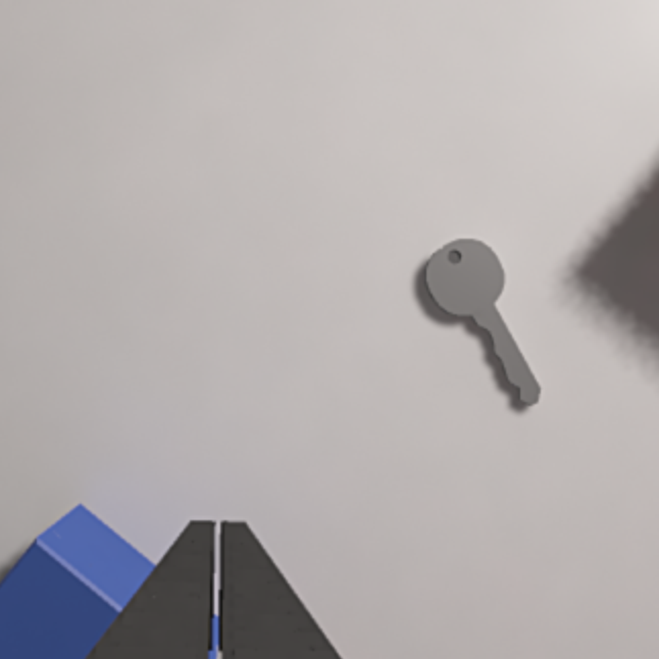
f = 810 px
How far away is the block seen at 45,615 from the hand's fingertips in m? Leave out the unit. 0.055
How far in the gripper's pointing direction does the point at 647,64 lie beyond the fingertips in m? Leave out the unit. 0.133
For the key, what's the left/right correction for the gripper in m? Leave out the unit. Count left as positive. -0.072
Current distance from fingertips to the point at 294,311 in m? Leave out the unit. 0.097
How much farther forward along the gripper's pointing direction is the key than the fingertips in m? Leave out the unit. 0.093
Quick one: lateral offset from the jaws to the point at 286,521 in m? Leave out the unit. Positive means left. -0.019
